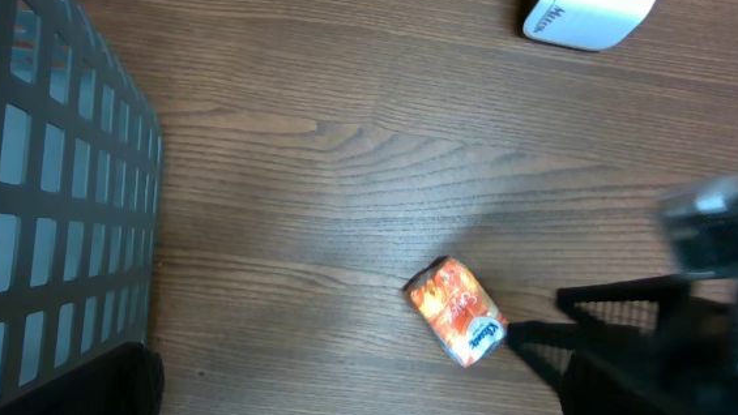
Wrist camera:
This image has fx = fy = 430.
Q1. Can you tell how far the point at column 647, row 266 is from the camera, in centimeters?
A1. Looks like 38.9 cm.

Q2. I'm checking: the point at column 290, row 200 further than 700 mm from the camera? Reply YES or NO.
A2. NO

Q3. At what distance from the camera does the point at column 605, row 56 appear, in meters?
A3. 0.403 m, roughly.

